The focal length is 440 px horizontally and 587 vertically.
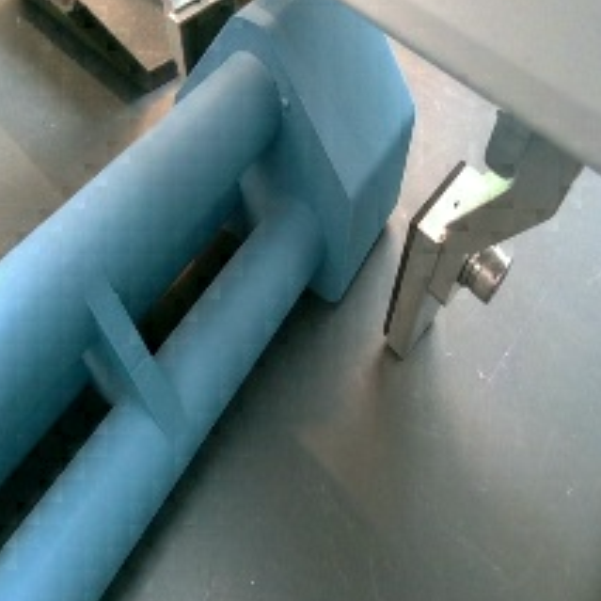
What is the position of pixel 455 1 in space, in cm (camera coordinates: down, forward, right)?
(-3.2, 6.4, 2.2)

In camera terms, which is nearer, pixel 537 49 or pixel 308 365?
pixel 537 49

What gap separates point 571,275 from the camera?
153mm

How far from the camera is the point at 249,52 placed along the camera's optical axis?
0.106m

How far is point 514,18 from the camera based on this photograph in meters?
0.059

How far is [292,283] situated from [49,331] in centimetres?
6.1

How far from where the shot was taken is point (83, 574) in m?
0.079

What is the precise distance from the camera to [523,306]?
14.4 centimetres

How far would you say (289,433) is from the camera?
0.115 m

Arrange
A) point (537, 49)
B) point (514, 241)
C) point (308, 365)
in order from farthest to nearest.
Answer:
point (514, 241) > point (308, 365) > point (537, 49)

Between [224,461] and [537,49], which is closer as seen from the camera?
[537,49]

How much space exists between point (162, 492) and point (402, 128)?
0.321 feet

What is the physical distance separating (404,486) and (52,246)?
0.088 meters

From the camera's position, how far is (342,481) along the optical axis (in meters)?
0.109

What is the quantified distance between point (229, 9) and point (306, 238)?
3.31 inches

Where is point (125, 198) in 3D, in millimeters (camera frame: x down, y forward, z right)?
(-15, 83, -34)

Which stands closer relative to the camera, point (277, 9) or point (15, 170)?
point (277, 9)

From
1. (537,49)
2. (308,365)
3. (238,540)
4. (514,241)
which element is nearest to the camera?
(537,49)

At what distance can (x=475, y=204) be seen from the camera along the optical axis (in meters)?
0.101

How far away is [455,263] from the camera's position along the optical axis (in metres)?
0.111

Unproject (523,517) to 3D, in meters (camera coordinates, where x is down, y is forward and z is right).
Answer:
(0.039, 0.108, 0.054)

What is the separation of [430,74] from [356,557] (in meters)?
0.181
